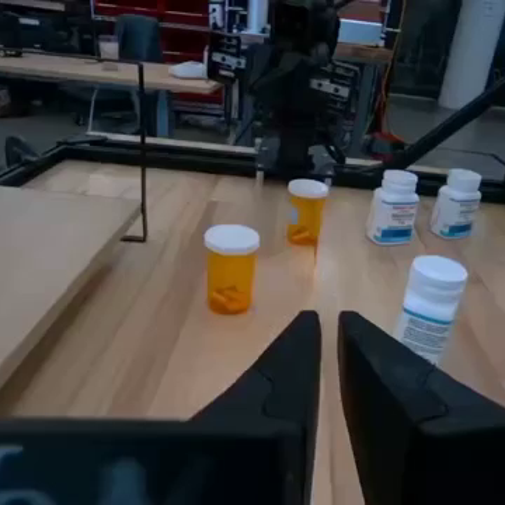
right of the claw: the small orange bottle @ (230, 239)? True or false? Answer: False.
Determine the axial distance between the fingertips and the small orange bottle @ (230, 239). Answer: Still 10.1 inches.
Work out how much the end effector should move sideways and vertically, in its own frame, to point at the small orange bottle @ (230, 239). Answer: The gripper should go 2.5 inches left and 2.3 inches down.
